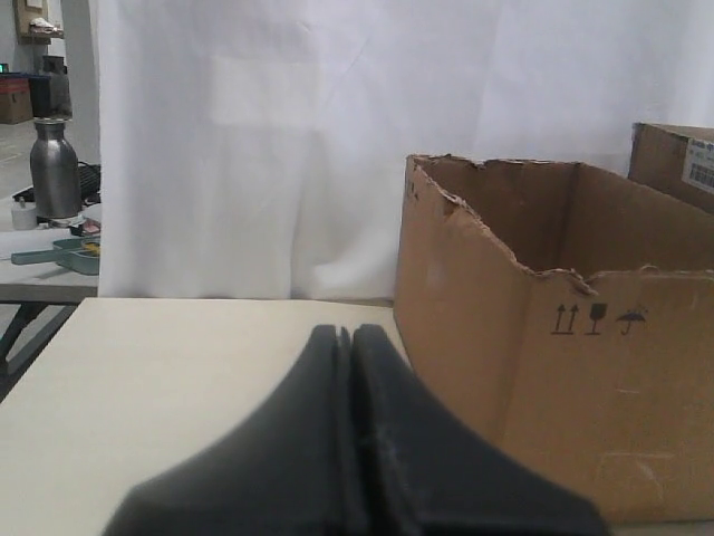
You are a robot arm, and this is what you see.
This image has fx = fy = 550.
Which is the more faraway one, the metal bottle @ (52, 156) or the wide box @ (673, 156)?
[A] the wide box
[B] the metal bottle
[B]
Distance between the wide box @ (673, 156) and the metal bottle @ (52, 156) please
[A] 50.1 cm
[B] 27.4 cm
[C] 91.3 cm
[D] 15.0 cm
[C]
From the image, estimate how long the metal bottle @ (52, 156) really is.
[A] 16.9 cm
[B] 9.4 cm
[A]
